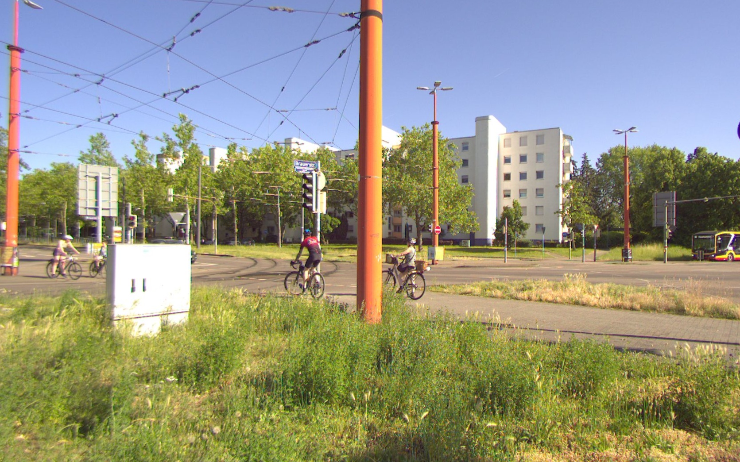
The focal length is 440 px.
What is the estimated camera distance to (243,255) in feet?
125

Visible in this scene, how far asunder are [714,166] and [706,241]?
47.4ft

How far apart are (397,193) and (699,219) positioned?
41471 mm

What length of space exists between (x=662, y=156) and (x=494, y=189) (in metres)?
30.0

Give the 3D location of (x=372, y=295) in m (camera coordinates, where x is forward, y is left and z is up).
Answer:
(7.59, -0.06, -1.08)

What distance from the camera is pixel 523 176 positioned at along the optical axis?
70615 millimetres

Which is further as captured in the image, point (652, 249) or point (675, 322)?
point (652, 249)

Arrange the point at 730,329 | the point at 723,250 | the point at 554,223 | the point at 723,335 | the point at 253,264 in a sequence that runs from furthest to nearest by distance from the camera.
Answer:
the point at 554,223 → the point at 723,250 → the point at 253,264 → the point at 730,329 → the point at 723,335

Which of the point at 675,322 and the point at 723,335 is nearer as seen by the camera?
the point at 723,335

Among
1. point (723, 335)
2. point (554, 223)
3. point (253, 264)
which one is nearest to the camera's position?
point (723, 335)

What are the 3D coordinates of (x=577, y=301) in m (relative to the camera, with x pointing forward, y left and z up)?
(10.70, -5.22, -1.70)

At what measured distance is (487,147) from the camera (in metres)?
69.7

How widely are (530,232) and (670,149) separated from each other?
96.5ft

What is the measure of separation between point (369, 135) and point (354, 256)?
206 centimetres

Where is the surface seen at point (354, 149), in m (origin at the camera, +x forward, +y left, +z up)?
(7.78, 0.26, 1.39)

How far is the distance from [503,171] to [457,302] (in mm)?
69670

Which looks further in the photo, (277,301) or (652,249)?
(652,249)

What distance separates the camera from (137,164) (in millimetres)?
50598

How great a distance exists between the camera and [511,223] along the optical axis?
5974cm

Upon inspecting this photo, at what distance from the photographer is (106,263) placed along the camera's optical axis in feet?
22.1

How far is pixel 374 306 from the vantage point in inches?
299

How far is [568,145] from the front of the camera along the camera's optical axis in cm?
7173

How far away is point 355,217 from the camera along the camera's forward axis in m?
7.67
